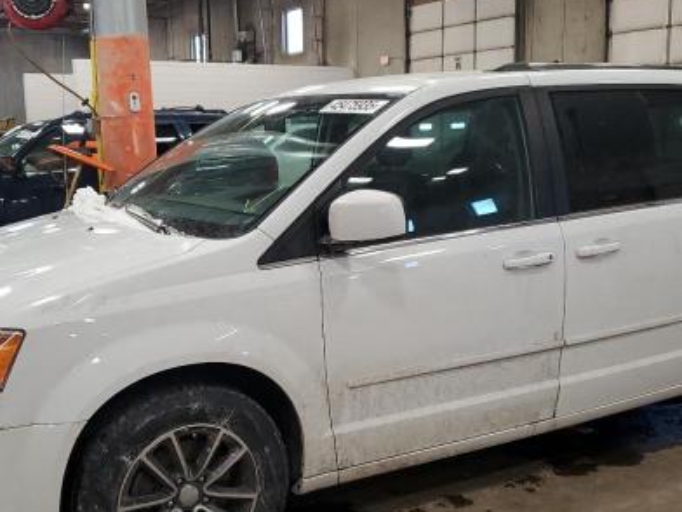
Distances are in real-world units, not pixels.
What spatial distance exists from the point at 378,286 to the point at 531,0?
43.1 feet

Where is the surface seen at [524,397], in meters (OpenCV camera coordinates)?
(0.71, 0.55, 3.19)

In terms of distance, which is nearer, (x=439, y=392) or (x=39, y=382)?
(x=39, y=382)

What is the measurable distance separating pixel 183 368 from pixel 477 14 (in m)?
14.3

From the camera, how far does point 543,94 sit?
3.30 m

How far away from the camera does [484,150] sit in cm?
314

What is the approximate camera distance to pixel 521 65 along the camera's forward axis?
3428mm

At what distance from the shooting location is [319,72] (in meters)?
19.3

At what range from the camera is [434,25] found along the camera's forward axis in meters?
16.8

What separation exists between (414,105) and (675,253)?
4.41ft

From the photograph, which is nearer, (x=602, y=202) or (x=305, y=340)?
(x=305, y=340)

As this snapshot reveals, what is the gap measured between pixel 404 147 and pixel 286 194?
1.62 ft

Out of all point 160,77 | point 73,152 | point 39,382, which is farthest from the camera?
point 160,77

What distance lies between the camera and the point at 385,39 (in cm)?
1846

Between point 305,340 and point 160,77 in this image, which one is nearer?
point 305,340

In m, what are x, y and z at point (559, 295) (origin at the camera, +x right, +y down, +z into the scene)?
(0.84, 0.15, 3.18)

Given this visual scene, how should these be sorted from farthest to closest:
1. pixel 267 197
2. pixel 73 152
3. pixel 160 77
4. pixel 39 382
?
pixel 160 77, pixel 73 152, pixel 267 197, pixel 39 382

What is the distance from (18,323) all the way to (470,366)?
157 centimetres

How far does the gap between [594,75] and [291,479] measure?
6.73 feet

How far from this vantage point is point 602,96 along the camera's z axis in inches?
136

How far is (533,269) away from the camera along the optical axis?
3.11 metres

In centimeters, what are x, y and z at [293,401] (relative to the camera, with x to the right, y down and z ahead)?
(-16, 48, 271)

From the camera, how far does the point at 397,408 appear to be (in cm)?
292
